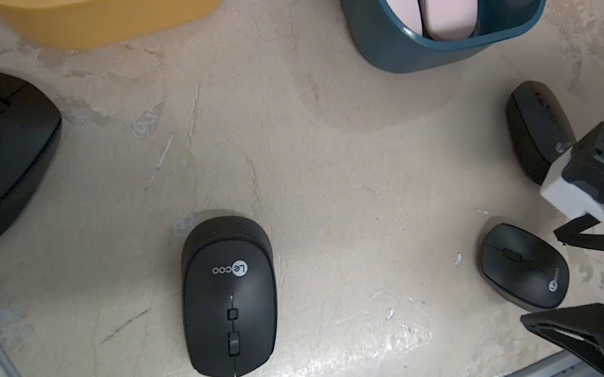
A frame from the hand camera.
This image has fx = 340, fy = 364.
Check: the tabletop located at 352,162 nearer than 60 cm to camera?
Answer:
yep
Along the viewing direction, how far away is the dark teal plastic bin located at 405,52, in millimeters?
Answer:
248
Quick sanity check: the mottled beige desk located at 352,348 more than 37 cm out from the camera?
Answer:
nope
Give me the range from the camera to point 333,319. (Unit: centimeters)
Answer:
25.2
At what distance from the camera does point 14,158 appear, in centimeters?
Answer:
21.2
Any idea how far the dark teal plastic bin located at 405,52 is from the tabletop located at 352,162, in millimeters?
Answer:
85
